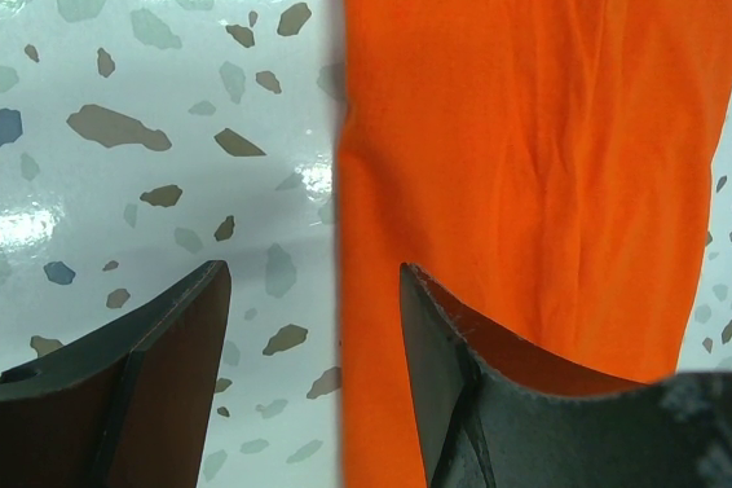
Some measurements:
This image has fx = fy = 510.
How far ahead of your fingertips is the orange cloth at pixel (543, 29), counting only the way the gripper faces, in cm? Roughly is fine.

10

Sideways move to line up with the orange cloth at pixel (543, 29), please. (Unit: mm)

right: 90

